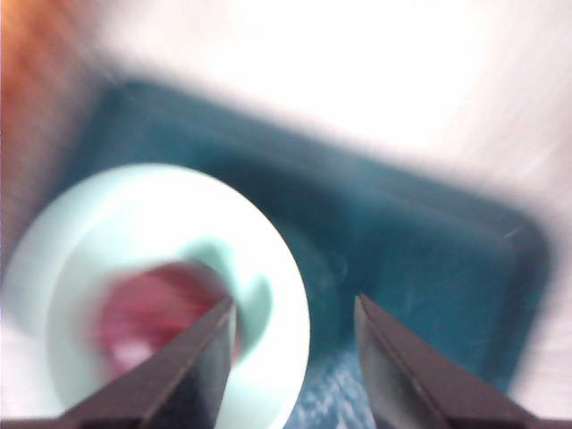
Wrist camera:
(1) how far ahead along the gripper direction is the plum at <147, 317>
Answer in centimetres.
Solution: 4.4 cm
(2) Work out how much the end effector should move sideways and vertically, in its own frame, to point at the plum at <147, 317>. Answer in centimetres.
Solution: 6.4 cm to the left; 3.4 cm down
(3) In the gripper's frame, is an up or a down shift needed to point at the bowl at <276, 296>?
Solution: down
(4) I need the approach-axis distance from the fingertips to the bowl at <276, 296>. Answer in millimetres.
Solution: 54 mm
